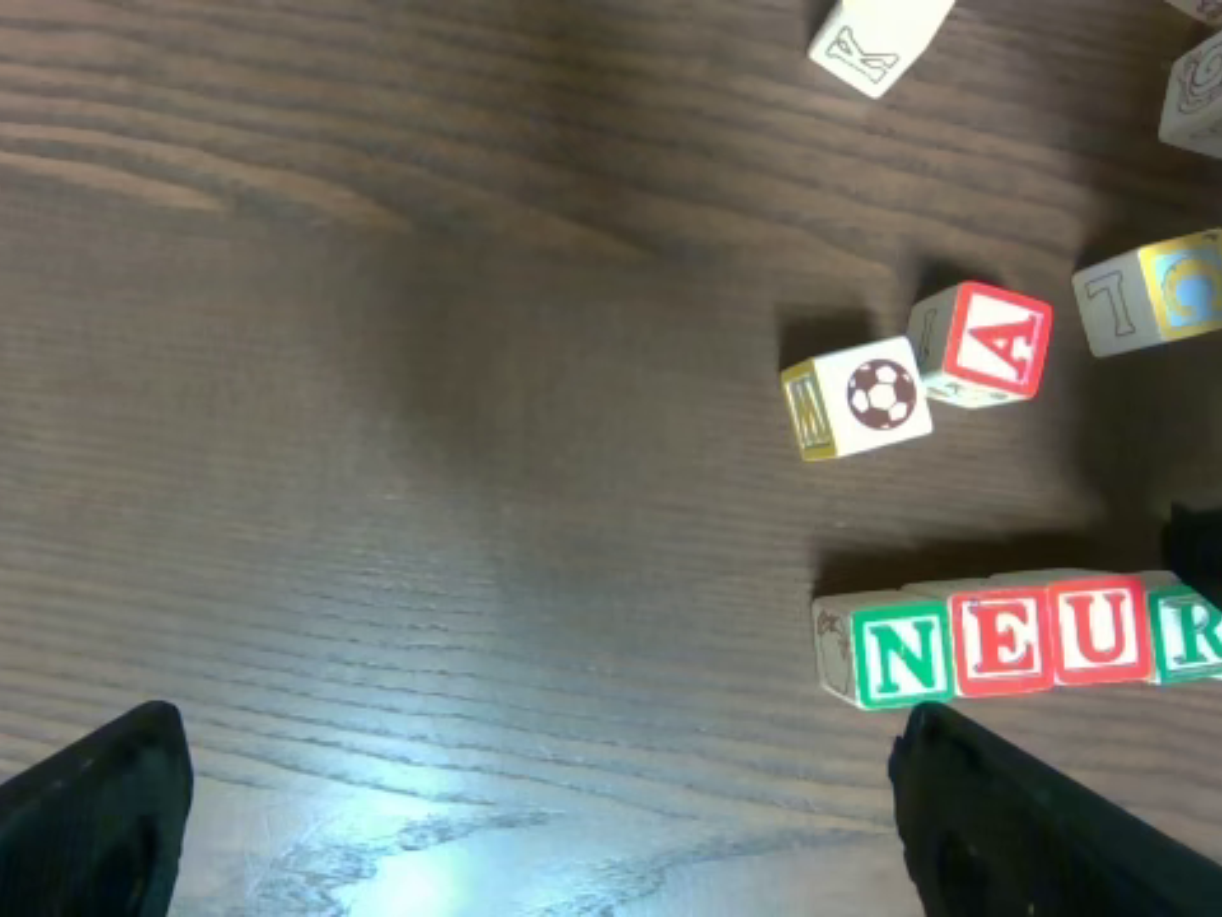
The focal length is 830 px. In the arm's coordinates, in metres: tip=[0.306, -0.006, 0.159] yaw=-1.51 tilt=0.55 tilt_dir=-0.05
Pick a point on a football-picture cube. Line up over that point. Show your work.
Football-picture cube: pixel (861, 401)
Where the gripper would land: (497, 611)
Offset right in the picture ≈ 0.104 m
Offset up in the picture ≈ 0.064 m
Picture right, in the arm's axes = (cos(yaw), sin(yaw)) = (cos(-1.51), sin(-1.51)) = (0.061, -0.998)
Picture up, in the arm's axes = (-sin(yaw), cos(yaw)) = (0.998, 0.061)
Move = offset right × picture right + offset up × picture up = 0.104 × (0.061, -0.998) + 0.064 × (0.998, 0.061) = (0.070, -0.100) m
Goal = tip + move = (0.306, -0.006) + (0.070, -0.100) = (0.376, -0.106) m
Length of the move = √(0.070² + (-0.100)²) = 0.122 m
Lined up before moving (within 0.02 m)? 0.122 ≥ 0.02, so no
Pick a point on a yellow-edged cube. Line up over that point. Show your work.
Yellow-edged cube: pixel (1162, 289)
Where the gripper would land: (497, 611)
Offset right in the picture ≈ 0.198 m
Offset up in the picture ≈ 0.099 m
Picture right, in the arm's axes = (cos(yaw), sin(yaw)) = (cos(-1.51), sin(-1.51)) = (0.061, -0.998)
Picture up, in the arm's axes = (-sin(yaw), cos(yaw)) = (0.998, 0.061)
Move = offset right × picture right + offset up × picture up = 0.198 × (0.061, -0.998) + 0.099 × (0.998, 0.061) = (0.111, -0.192) m
Goal = tip + move = (0.306, -0.006) + (0.111, -0.192) = (0.417, -0.198) m
Length of the move = √(0.111² + (-0.192)²) = 0.222 m
Lined up before moving (within 0.02 m)? 0.222 ≥ 0.02, so no
